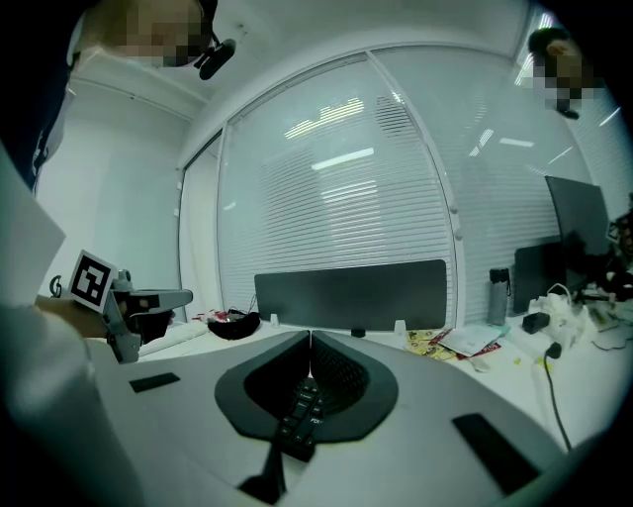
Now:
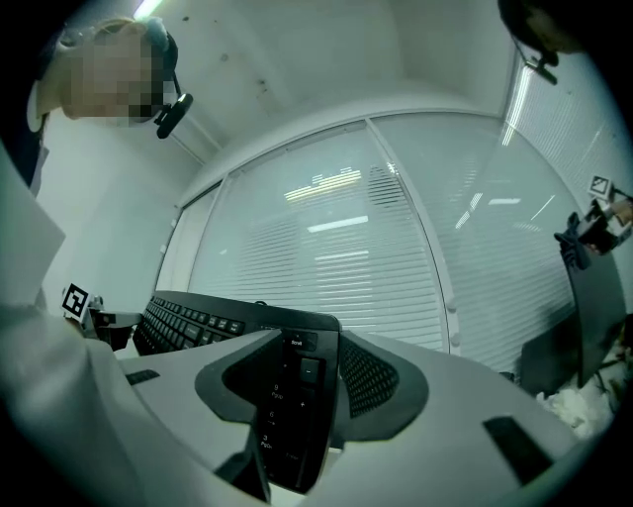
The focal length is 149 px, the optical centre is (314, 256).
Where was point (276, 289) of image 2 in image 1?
[306, 209]
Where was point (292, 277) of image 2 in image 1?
[319, 196]
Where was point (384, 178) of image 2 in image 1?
[390, 107]
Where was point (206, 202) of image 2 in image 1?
[208, 156]
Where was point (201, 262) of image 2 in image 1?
[223, 208]
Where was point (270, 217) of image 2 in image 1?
[286, 151]
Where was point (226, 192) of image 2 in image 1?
[230, 140]
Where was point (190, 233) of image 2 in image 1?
[200, 189]
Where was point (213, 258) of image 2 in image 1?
[235, 200]
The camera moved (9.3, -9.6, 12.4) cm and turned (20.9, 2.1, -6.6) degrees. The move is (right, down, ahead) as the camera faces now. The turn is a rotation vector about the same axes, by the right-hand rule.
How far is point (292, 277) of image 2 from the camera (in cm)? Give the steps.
Match in image 1: (319, 196)
Lens distortion: small
Corrected for the turn = (319, 196) rotated by (-20.9, -2.1, 6.6) degrees = (317, 254)
Disparity in x = 317 - 292 = 25 px
Pixels from centre = 317 - 314 = 3 px
Depth = (focal length * move right - pixels from centre * move ahead) / disparity = (149 * 9.3 - 3 * 12.4) / 25 = (1385.7 - 37.2) / 25 = 1348.5 / 25 = 53.9 cm
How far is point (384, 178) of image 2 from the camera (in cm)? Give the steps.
Match in image 1: (390, 107)
Lens distortion: too large to triangulate
Estimated depth: about 56.5 cm
